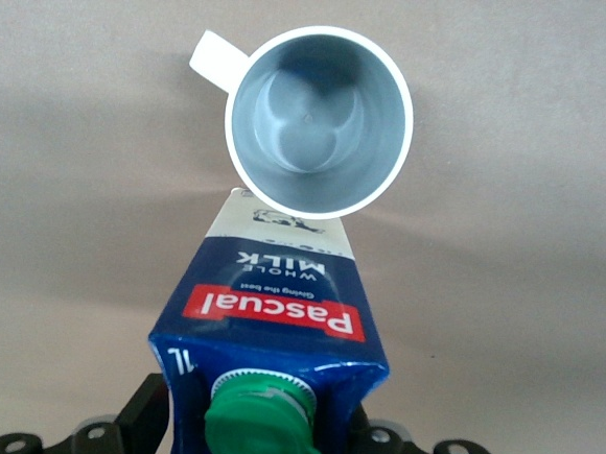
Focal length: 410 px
> By the rule that equal-sized things look smaller with distance, which of two equal-sized objects at these positions would seem smallest, the cup at (x=319, y=114) or the smooth green plastic cap at (x=258, y=417)?
the cup
> If a printer prints this photo starting from its top edge, which of the smooth green plastic cap at (x=258, y=417) or the cup at (x=319, y=114) gets printed first?
the cup
